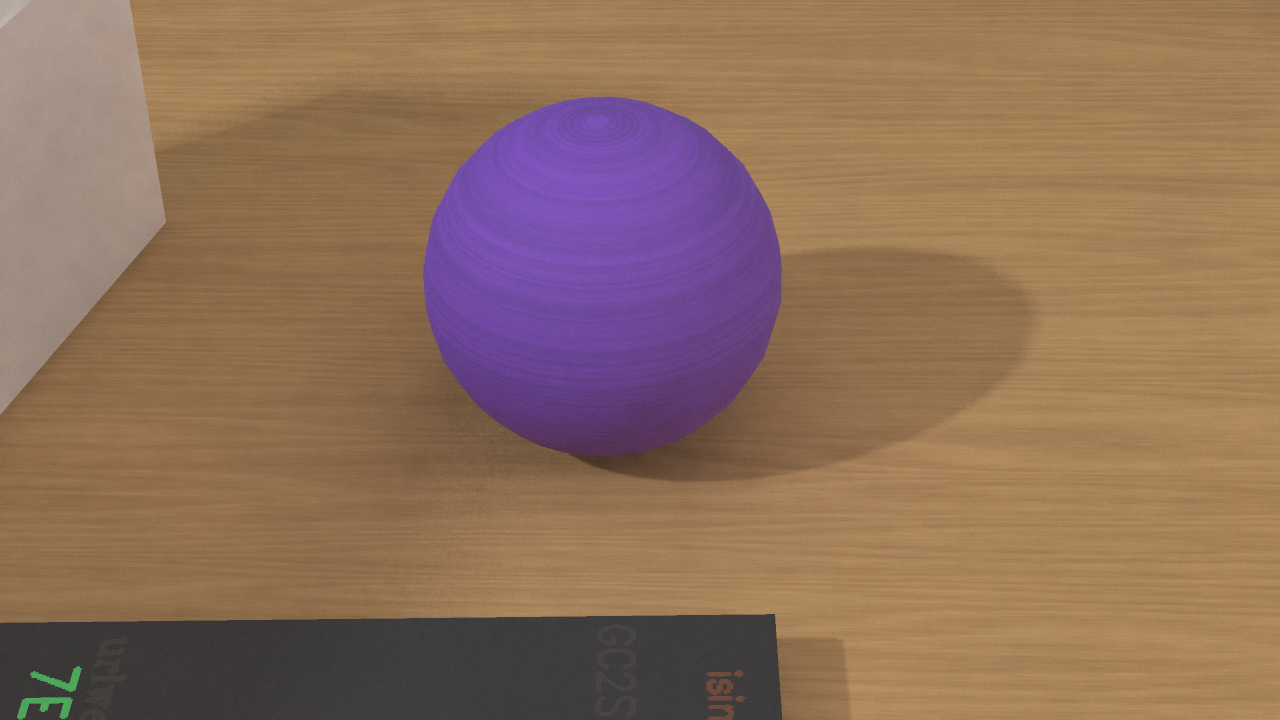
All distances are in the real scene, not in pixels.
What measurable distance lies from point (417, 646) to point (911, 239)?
6.66 inches

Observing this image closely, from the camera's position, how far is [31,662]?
1.221 ft

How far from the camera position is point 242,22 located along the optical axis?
0.580 metres

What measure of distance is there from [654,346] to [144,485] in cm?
10.5

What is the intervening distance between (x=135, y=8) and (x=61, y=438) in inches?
7.21

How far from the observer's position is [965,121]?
0.533m

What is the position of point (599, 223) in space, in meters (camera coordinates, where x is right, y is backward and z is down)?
(-0.007, -0.390, -0.024)

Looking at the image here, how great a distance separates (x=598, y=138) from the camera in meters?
0.398

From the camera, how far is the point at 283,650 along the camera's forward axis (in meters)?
0.374

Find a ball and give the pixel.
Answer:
[602, 276]

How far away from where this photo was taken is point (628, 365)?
393 millimetres

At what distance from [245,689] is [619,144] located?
114 millimetres

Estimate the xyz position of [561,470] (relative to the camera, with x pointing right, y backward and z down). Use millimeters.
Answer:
(-15, -429, 21)

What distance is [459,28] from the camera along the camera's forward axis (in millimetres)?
575

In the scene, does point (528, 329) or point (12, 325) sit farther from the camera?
point (12, 325)

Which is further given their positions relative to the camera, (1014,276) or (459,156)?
(459,156)

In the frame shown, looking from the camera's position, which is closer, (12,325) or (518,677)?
(518,677)

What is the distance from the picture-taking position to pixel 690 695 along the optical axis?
364mm
